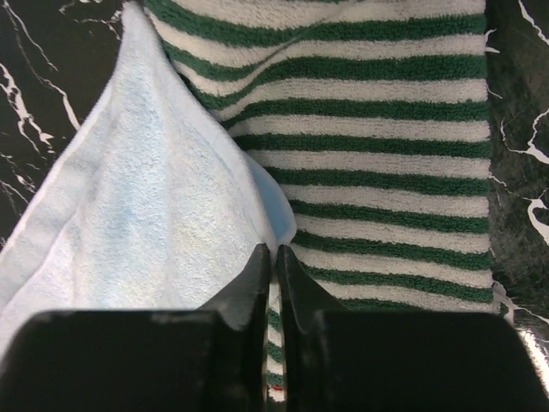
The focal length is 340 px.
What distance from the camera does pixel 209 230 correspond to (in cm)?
20.1

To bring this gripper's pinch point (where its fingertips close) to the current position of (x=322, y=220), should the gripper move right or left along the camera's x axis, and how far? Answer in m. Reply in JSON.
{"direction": "right", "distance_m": 0.023}

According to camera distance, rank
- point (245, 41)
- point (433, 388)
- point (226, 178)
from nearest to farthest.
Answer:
point (433, 388) < point (245, 41) < point (226, 178)

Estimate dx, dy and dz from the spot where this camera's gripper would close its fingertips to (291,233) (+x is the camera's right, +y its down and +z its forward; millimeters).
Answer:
(8, -8, 9)

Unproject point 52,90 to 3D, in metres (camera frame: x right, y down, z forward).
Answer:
(-0.153, -0.081, 0.226)

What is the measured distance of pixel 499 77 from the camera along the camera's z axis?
5.43 inches

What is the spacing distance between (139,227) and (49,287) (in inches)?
6.01

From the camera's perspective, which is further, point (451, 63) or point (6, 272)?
point (6, 272)

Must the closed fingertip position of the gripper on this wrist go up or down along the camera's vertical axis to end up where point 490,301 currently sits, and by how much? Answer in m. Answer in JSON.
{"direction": "down", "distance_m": 0.022}

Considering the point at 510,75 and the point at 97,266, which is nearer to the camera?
the point at 510,75

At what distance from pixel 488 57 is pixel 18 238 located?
0.372 m

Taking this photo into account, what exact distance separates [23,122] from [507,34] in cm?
30.3

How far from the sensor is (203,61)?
133mm

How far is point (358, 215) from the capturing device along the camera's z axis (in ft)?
0.504

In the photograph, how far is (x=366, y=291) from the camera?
6.38 inches

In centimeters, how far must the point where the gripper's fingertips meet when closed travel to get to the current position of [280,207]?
2.4

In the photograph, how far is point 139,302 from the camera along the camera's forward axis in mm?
267

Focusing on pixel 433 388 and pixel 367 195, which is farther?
pixel 367 195

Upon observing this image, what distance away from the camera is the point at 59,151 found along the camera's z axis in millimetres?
246

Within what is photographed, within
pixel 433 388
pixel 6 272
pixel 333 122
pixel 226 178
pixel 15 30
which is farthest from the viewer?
pixel 6 272

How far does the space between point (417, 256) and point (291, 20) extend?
0.364 feet

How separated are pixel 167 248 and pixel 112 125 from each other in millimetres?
87

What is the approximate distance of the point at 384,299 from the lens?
16.2 cm

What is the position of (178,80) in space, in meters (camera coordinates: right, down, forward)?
(-0.047, -0.062, 0.160)

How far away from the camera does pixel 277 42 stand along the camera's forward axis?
124mm

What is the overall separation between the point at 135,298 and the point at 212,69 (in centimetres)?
20.3

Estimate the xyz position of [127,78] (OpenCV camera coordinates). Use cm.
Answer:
(-8.4, -7.3, 18.6)
